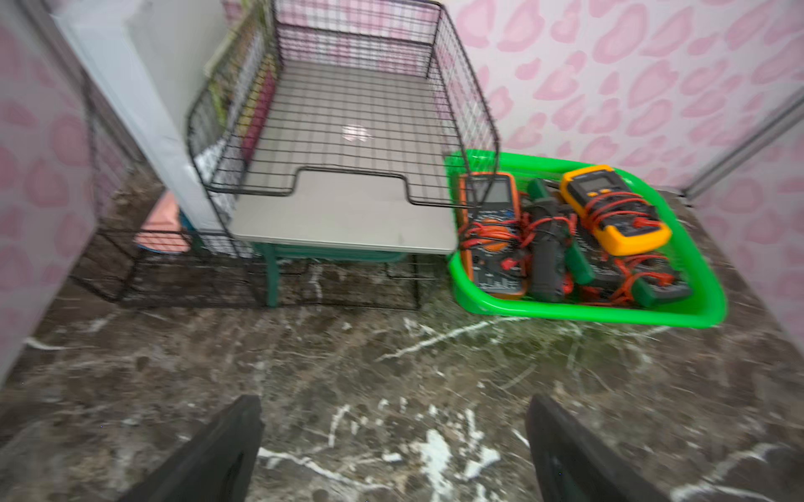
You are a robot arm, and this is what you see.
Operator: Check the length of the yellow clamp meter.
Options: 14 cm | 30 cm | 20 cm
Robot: 14 cm
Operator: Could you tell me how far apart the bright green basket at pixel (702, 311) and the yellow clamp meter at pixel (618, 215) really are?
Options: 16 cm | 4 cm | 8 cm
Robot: 16 cm
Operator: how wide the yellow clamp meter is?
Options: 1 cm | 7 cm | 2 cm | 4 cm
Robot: 7 cm
